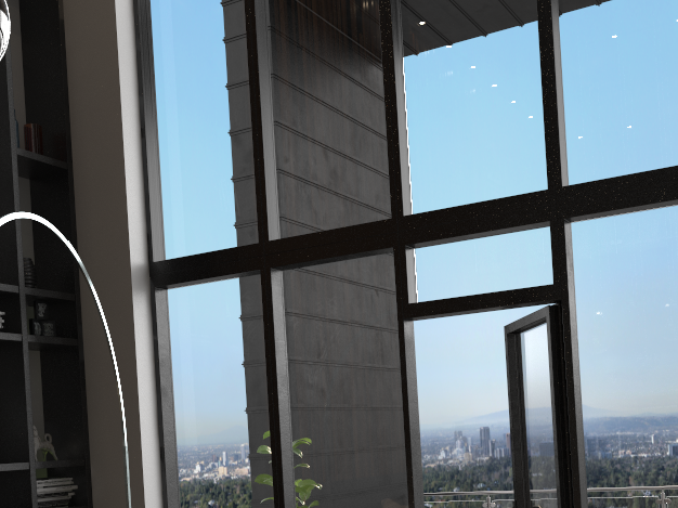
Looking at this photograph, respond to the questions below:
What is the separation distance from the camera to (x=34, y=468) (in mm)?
5408

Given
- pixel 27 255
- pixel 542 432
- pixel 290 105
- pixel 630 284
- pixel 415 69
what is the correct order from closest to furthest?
pixel 630 284
pixel 542 432
pixel 415 69
pixel 290 105
pixel 27 255

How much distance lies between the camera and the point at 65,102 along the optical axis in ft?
20.4

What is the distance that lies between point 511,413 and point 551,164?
4.85 feet

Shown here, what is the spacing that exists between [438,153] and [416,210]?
1.04ft

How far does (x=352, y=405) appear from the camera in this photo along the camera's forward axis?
5.26 meters

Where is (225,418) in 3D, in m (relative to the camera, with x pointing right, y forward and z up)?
(-0.69, 5.67, -0.98)

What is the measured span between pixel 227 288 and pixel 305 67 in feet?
4.39

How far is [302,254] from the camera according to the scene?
17.8 feet

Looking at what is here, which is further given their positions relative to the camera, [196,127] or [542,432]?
[196,127]

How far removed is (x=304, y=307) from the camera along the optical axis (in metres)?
5.50

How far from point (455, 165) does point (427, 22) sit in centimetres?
79

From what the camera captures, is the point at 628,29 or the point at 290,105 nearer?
the point at 628,29

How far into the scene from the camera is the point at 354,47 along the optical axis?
558cm

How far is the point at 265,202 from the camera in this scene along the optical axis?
5.60m

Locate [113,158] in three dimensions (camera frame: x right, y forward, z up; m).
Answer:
(-1.37, 6.00, 0.56)

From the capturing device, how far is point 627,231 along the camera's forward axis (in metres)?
4.66

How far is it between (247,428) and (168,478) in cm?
63

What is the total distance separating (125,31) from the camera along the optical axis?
20.3 ft

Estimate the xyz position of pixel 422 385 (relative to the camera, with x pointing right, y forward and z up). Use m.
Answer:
(2.09, 23.42, -3.22)

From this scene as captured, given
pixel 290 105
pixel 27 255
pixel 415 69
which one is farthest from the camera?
pixel 27 255

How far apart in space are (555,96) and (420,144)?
778 mm

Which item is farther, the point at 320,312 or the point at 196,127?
the point at 196,127
